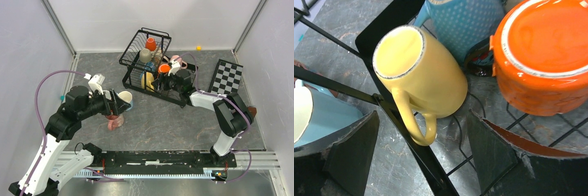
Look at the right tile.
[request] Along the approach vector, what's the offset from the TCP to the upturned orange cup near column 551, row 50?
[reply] That'd be 2.3 centimetres.
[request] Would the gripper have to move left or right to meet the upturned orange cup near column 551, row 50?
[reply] Right, I think.
